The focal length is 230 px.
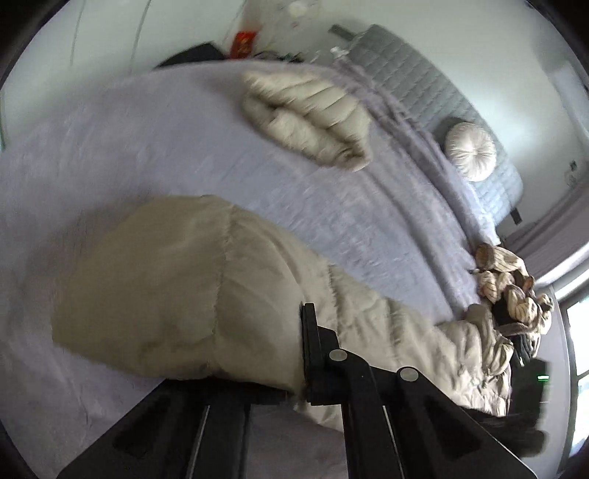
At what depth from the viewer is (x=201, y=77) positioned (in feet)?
0.972

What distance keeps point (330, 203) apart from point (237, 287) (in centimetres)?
22.5

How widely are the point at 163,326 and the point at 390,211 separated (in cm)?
39.7

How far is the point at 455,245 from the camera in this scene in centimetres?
55.2

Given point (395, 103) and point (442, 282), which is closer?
point (442, 282)

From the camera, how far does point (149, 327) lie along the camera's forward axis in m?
0.079

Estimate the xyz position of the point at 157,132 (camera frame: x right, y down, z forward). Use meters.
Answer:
(-0.162, -0.135, 0.199)

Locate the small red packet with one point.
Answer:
(245, 43)

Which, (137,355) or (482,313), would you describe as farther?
(482,313)

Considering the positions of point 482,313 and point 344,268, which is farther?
point 482,313

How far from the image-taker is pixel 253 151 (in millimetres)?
268

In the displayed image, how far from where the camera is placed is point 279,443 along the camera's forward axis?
0.122 m

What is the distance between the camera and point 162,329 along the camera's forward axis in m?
0.080

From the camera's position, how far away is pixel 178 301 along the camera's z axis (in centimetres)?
8.9

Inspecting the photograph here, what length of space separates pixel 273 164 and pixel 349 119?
205mm

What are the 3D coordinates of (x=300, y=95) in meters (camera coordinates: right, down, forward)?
(0.007, -0.246, 0.301)

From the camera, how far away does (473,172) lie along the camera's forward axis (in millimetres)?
988

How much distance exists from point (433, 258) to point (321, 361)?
0.388m
